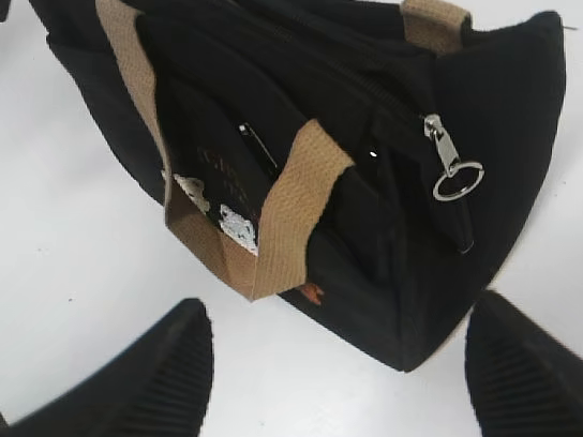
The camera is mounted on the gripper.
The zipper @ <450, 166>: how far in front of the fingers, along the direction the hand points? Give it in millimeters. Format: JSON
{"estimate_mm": 119}
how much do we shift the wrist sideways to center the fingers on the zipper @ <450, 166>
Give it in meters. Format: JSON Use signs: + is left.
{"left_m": -0.050}
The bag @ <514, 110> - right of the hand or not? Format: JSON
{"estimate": true}
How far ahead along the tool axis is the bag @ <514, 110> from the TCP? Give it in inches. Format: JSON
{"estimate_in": 4.8}
